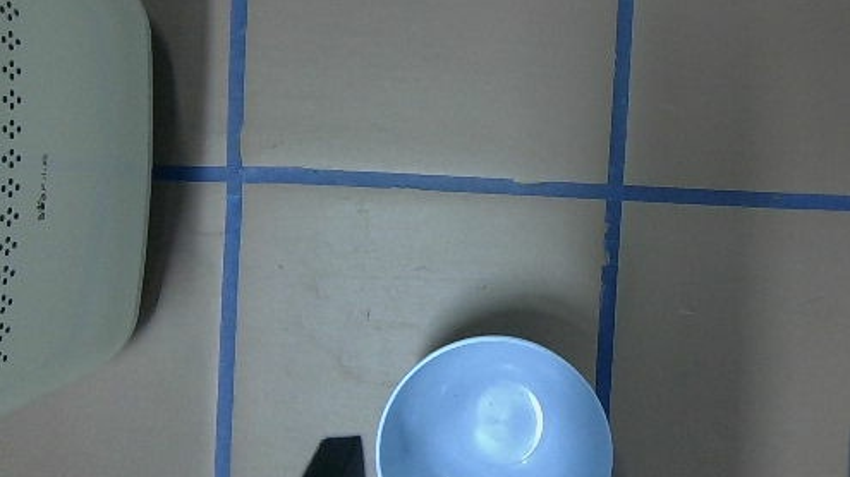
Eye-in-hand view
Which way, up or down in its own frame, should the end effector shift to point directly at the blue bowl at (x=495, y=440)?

Down.

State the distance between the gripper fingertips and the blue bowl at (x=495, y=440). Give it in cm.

37.0 centimetres.

